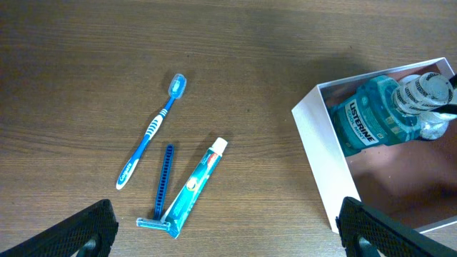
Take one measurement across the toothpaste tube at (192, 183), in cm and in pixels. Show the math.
True span ~ 14.0 cm
Endpoints: (167, 231), (218, 138)
Span in pixels = sqrt((218 - 167)**2 + (231 - 138)**2) = 106 px
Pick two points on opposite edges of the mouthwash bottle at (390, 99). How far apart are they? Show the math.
True span ~ 7.1 cm
Endpoints: (385, 76), (401, 142)
Span in pixels = sqrt((401 - 385)**2 + (142 - 76)**2) = 68 px
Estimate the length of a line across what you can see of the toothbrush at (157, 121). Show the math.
True span ~ 18.5 cm
Endpoints: (120, 189), (183, 75)
Span in pixels = sqrt((183 - 120)**2 + (189 - 75)**2) = 130 px
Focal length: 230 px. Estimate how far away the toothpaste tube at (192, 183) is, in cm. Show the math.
Distance from the camera = focal length * true span / span in pixels = 230 * 14.0 / 106 = 30.4 cm
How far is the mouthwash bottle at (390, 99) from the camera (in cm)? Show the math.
Distance from the camera = focal length * true span / span in pixels = 230 * 7.1 / 68 = 24.0 cm
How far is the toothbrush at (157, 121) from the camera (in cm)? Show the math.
Distance from the camera = focal length * true span / span in pixels = 230 * 18.5 / 130 = 32.7 cm
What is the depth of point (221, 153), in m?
0.326
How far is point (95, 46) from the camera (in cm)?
37.9
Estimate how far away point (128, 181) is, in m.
0.325
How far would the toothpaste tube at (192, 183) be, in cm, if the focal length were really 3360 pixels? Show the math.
Distance from the camera = focal length * true span / span in pixels = 3360 * 14.0 / 106 = 443.8 cm
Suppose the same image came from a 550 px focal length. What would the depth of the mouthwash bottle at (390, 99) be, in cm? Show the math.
Distance from the camera = focal length * true span / span in pixels = 550 * 7.1 / 68 = 57.4 cm
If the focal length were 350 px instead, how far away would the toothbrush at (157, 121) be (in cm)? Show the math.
Distance from the camera = focal length * true span / span in pixels = 350 * 18.5 / 130 = 49.8 cm
